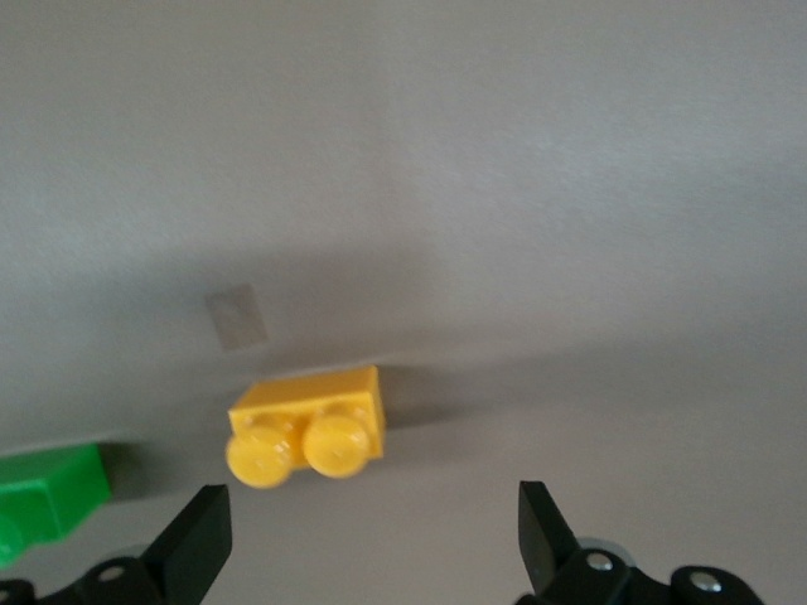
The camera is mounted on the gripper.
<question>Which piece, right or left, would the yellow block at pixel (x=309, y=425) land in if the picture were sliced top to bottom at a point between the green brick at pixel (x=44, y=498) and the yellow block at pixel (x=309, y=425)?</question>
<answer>Right</answer>
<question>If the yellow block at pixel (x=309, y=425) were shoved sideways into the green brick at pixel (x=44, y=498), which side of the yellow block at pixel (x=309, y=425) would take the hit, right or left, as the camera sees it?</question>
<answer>Left</answer>
